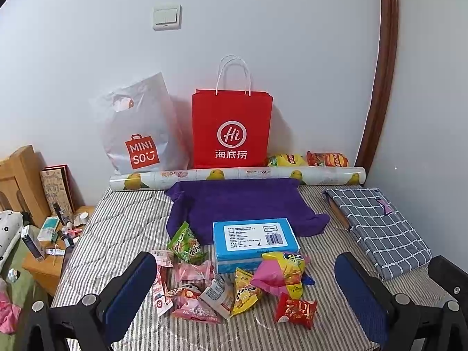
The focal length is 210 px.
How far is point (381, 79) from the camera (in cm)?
63.2
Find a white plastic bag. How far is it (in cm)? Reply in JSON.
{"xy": [139, 128], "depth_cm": 51.0}
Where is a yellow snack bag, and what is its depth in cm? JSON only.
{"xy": [245, 292], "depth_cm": 30.6}
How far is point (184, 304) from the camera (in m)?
0.279
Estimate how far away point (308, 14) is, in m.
0.509
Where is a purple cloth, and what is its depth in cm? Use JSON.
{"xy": [236, 203], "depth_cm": 57.4}
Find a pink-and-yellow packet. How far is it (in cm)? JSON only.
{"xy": [279, 273], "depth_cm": 32.5}
